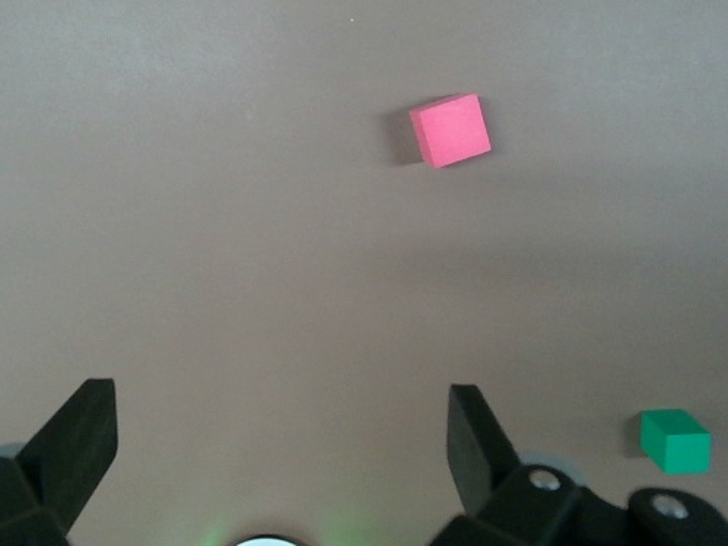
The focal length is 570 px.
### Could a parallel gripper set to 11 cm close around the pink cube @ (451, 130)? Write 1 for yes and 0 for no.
1

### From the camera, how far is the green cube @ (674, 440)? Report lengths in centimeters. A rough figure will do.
About 63 cm.

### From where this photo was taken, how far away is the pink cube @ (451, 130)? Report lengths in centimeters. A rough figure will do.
About 57 cm.

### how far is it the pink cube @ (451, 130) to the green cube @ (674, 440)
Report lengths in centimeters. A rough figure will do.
About 44 cm.

